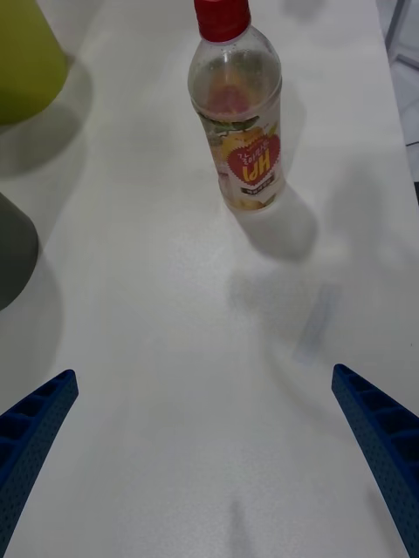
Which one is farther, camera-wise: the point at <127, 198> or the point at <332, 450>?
point at <127, 198>
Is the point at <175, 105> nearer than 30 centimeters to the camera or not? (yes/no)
no
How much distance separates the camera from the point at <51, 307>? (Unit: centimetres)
39.1
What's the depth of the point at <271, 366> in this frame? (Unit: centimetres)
32.3
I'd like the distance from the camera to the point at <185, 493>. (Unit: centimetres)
30.6
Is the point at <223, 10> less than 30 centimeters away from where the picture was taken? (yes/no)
yes
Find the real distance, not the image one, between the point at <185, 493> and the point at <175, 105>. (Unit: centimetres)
44.1
